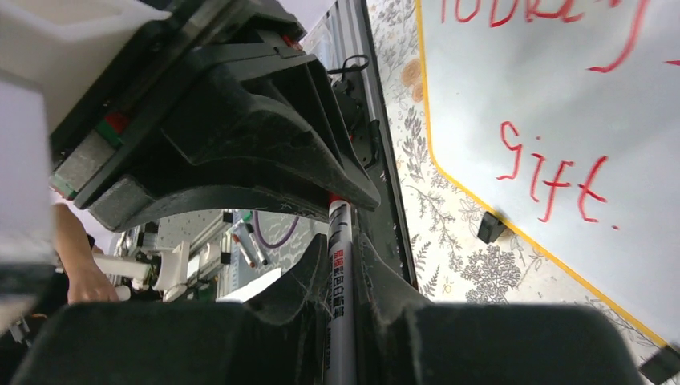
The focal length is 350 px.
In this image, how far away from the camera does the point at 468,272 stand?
353 millimetres

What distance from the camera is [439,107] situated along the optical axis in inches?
12.71

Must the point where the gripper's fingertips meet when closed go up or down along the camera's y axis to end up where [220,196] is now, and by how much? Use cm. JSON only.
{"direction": "up", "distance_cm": 1.8}

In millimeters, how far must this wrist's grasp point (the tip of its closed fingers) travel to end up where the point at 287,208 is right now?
27

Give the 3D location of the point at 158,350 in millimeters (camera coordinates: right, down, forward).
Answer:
(-16, 14, 30)

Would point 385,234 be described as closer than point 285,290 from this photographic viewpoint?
No

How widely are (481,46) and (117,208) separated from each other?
0.790ft

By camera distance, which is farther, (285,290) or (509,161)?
(509,161)

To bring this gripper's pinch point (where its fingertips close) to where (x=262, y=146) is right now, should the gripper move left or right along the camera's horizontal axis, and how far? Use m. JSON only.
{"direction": "left", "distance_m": 0.024}

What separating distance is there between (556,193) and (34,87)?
0.884 feet

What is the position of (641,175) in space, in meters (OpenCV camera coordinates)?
(0.155, -0.011, 0.178)

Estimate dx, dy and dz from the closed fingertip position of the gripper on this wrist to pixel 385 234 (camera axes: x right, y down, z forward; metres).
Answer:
(0.056, 0.032, 0.307)

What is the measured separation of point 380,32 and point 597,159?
1.474 feet

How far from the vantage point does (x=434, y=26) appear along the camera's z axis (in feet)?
0.91

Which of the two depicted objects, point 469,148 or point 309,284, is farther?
point 469,148

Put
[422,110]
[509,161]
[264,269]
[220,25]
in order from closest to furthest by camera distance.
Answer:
[220,25] → [509,161] → [422,110] → [264,269]

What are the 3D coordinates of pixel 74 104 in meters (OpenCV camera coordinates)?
(-0.062, -0.021, 0.079)

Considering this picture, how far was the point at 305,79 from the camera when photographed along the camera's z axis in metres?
0.14

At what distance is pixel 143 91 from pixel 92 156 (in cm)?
2.3

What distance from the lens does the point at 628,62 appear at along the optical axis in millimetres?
160

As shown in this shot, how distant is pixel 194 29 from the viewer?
78 millimetres

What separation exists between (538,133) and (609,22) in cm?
8.0

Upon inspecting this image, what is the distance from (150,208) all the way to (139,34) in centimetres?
4.7

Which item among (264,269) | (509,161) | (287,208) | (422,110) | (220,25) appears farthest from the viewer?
(264,269)

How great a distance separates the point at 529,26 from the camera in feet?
0.65

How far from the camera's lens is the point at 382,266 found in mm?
101

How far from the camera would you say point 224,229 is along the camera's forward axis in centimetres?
87.5
